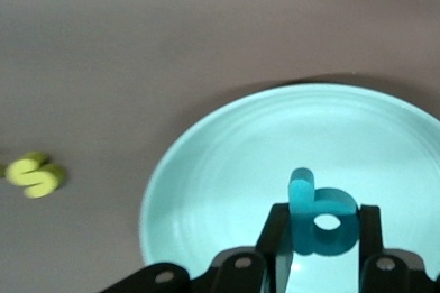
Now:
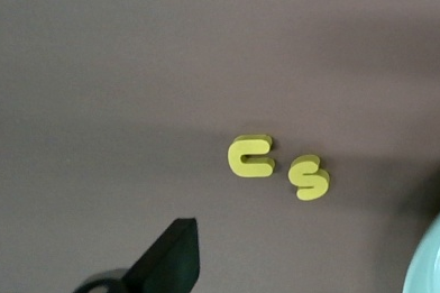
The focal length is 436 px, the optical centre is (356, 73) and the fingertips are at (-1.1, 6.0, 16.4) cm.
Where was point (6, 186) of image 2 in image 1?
out of view
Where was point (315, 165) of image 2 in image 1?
[34, 162]
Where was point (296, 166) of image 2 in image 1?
[14, 166]
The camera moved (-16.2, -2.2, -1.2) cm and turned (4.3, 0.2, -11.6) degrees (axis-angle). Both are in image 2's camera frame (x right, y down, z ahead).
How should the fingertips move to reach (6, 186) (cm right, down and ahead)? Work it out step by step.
In image 1: out of view, so can't triangulate
Depth by eye ≈ 25.7 cm
Right of the camera ≈ -20.9 cm
Down from the camera ≈ 6.8 cm
From the fingertips = (right, down, depth) − fingertips = (-20.9, 6.8, 25.7) − (-1.1, 6.0, 16.4) = (-19.8, 0.8, 9.3) cm
Between the fingers? no
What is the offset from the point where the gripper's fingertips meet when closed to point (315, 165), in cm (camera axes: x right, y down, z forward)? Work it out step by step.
In image 1: (34, 162)
Lens distortion: small
With the camera's turn undone = (34, 162) rotated by (-4.3, -0.2, 11.6) degrees = (13, 128)
Shift in x = 13 − 315 = -302 px
Pixels from centre = 13 − 356 = -343 px
Depth = (focal length × move right − pixels from centre × move ahead) / shift = (436 × (-16.2) − (-343) × (-1.2)) / (-302) = (-7063.2 − 411.6) / (-302) = -7474.8 / (-302) = 24.8 cm
Right of the camera = (x − centre x) × depth / focal length = (315 − 356) × 24.8 / 436 = -2.3 cm
Down from the camera = (y − centre y) × depth / focal length = (165 − 73) × 24.8 / 436 = 5.2 cm
From the fingertips = (right, down, depth) − fingertips = (-2.3, 5.2, 24.8) − (-1.1, 6.0, 16.4) = (-1.2, -0.8, 8.4) cm
Between the fingers? no
